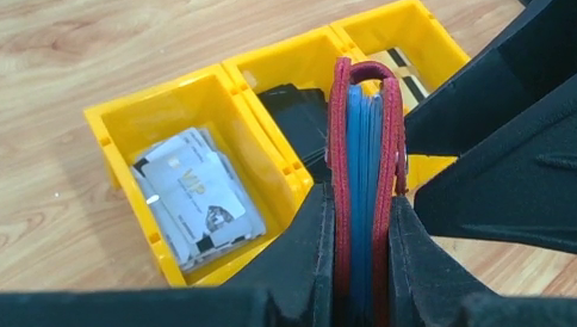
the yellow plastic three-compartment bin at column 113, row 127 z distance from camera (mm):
448
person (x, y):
no person in this image
